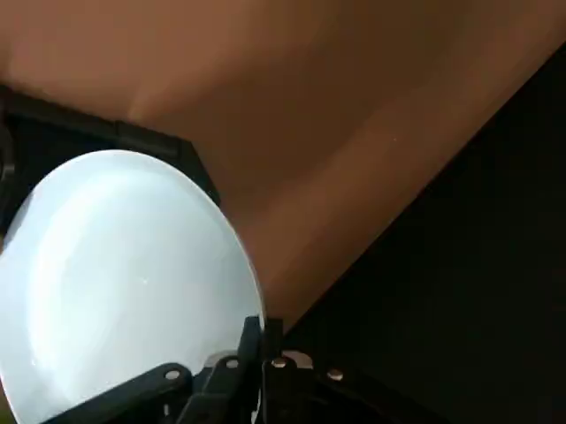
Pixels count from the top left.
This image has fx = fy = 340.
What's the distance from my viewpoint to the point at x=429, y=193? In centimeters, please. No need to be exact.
55 centimeters
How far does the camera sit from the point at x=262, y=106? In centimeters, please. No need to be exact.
30 centimeters
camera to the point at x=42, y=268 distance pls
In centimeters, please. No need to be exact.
19 centimeters
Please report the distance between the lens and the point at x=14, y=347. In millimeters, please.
183 millimeters
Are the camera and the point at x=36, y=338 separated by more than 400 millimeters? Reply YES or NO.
NO
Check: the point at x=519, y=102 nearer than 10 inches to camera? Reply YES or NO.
NO
